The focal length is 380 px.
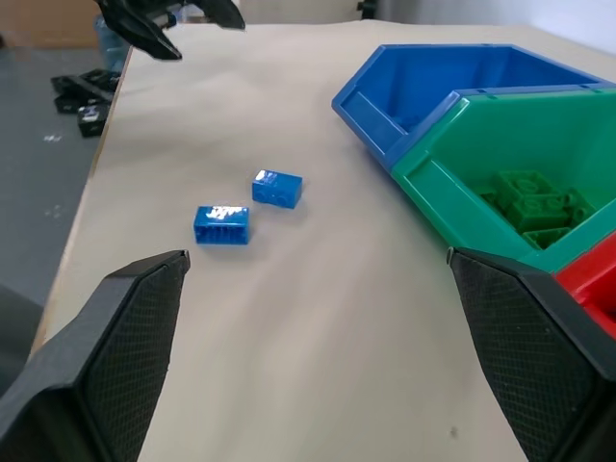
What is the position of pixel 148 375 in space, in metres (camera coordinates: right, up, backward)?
(-0.030, -0.028, -0.074)

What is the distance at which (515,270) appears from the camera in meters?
0.07

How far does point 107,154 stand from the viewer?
30.3cm

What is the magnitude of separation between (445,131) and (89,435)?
231mm

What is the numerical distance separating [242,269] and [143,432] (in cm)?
14.7

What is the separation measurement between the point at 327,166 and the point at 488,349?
23.9cm

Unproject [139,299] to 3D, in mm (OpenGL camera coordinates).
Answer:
(-31, -13, -71)

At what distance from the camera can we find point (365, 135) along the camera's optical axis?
0.931 feet

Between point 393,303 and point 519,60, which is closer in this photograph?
point 393,303

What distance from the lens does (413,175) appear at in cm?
23.9

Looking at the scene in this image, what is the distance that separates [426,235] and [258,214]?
0.11 meters

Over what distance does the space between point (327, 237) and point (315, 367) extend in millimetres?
91

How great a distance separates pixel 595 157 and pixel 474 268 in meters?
0.25

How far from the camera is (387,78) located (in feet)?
1.08

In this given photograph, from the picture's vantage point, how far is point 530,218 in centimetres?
23.4

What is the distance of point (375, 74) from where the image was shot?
323mm

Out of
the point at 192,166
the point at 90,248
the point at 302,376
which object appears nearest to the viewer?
the point at 302,376

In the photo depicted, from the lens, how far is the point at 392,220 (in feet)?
0.83

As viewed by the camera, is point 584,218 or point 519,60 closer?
point 584,218

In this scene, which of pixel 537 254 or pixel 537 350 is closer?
pixel 537 350

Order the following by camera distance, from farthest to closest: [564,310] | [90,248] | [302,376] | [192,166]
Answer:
[192,166], [90,248], [302,376], [564,310]

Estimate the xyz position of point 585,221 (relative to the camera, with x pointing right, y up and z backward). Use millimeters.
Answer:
(120, 4, -160)

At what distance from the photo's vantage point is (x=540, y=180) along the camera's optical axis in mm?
256
